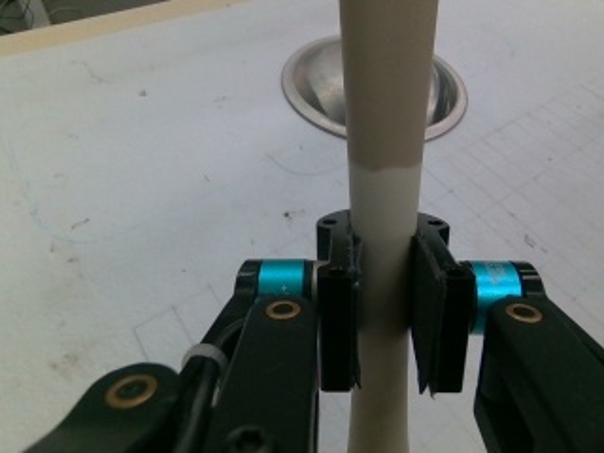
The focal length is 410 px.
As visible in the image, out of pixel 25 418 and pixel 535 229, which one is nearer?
pixel 25 418

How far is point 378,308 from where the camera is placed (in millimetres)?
92

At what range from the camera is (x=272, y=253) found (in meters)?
0.23

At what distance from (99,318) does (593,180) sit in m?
0.32

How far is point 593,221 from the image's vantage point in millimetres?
246

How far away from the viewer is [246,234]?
236 mm

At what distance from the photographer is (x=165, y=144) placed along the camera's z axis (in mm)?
280

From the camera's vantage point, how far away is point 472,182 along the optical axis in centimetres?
26.4

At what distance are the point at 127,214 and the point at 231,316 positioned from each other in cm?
18.8

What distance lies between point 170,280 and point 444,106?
0.23m

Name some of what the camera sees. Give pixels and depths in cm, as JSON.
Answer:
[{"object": "handle", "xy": [384, 142], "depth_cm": 7.4}]

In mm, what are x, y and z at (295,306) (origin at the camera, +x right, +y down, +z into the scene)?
(-1, 14, 72)

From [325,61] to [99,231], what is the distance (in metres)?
0.22

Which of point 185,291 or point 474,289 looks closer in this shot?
point 474,289

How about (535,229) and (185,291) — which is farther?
(535,229)

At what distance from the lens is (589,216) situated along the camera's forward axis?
0.25 m

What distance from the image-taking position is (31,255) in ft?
0.74

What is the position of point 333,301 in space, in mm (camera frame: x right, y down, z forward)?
(6, 14, 76)
